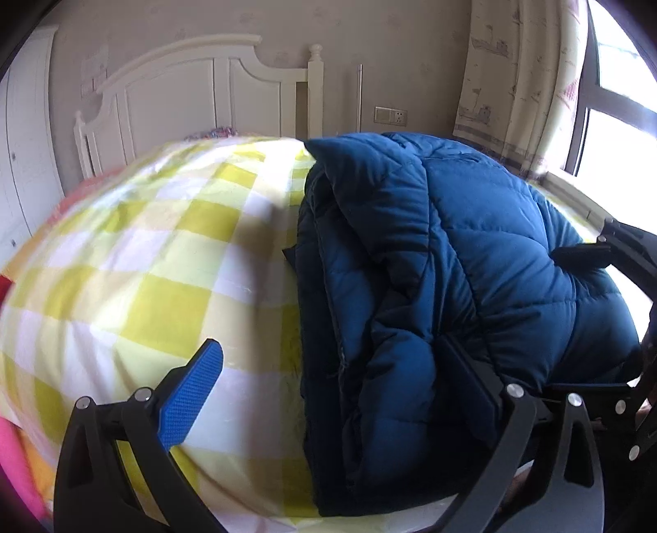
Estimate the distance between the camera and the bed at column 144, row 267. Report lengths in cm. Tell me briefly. Approximately 15.4cm.
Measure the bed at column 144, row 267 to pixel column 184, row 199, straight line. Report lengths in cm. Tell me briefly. ~10.2cm
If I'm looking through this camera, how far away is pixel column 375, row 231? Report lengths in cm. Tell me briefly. 11.8cm.
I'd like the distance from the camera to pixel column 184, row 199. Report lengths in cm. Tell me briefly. Depth: 22.7cm.
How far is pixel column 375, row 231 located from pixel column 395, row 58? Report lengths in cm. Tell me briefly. I'd say 126.2cm.
